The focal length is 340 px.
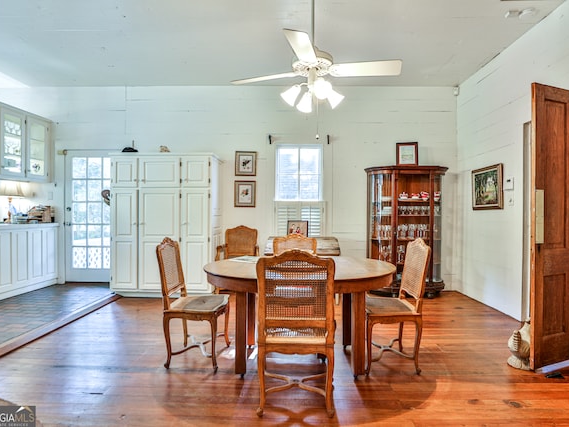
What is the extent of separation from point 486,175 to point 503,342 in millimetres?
2149

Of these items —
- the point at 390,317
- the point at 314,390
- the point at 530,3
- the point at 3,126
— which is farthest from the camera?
the point at 3,126

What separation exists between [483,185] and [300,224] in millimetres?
2528

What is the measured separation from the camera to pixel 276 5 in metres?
3.12

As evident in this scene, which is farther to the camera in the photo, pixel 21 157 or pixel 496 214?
pixel 21 157

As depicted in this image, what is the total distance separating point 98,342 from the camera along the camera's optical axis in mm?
3065

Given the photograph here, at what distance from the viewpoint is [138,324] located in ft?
11.7

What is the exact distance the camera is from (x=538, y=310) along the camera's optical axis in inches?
95.7

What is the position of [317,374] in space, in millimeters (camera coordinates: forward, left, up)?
(2427, -239, -1159)

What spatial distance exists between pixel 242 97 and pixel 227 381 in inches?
162

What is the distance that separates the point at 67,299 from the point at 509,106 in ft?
19.5

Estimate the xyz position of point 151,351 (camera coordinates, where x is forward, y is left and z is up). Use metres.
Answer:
(2.88, 1.12, -1.17)

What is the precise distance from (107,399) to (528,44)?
494cm

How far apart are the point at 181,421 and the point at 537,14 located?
4.50 meters

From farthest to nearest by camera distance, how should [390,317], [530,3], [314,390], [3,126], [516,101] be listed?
[3,126], [516,101], [530,3], [390,317], [314,390]

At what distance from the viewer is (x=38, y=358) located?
2.74 m

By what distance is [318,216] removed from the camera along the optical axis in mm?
5161

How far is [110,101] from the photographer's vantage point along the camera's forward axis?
5317 mm

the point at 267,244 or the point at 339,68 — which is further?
the point at 267,244

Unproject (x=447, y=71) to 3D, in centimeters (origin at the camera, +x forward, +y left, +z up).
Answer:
(454, -222, 193)

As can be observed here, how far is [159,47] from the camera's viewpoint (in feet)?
13.2

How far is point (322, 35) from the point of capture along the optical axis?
3640 millimetres
